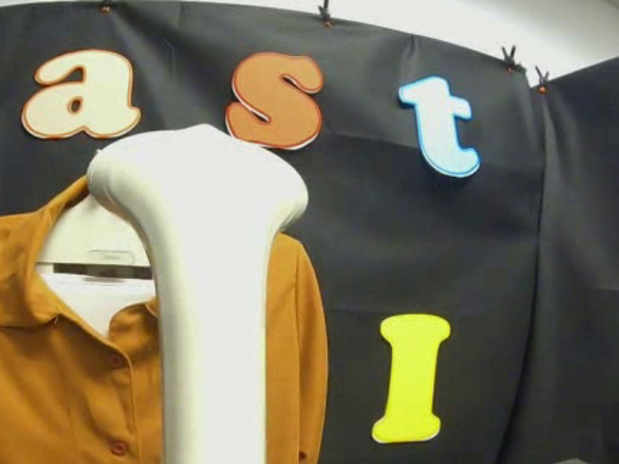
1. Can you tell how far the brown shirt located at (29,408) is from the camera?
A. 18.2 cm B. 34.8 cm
B.
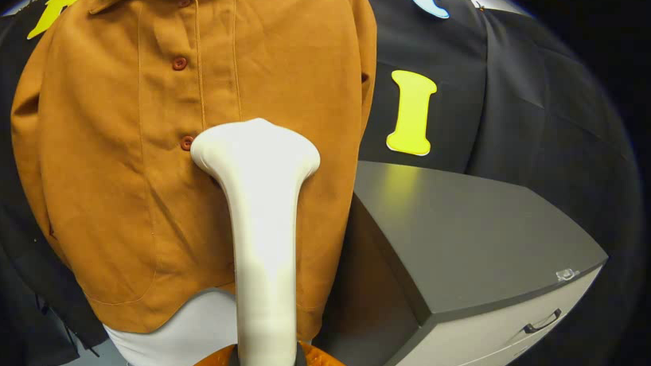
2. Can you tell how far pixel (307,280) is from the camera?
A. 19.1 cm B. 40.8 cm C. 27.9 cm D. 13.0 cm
C.
